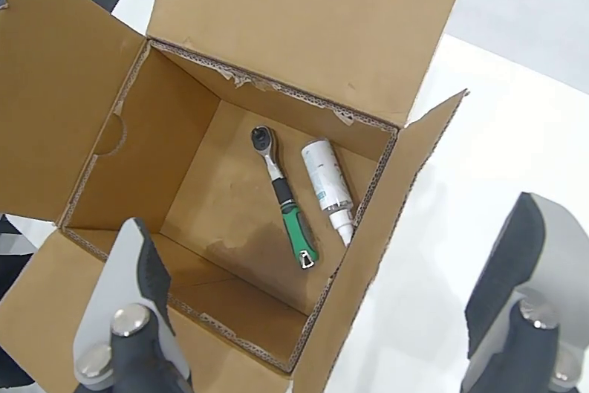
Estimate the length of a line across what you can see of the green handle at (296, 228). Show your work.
Real size ≈ 8.6 cm
Endpoints: (287, 202), (310, 267)
Size in pixels = √((310 - 287)² + (267 - 202)²) = 69 px
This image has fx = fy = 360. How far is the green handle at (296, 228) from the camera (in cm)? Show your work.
Depth = focal length × real size / size in pixels = 360 × 8.6 / 69 = 44.9 cm
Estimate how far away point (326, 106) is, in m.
0.33
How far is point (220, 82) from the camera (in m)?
0.42
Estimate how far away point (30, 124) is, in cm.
32.5
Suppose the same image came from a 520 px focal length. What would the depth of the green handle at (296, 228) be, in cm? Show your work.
Depth = focal length × real size / size in pixels = 520 × 8.6 / 69 = 64.8 cm
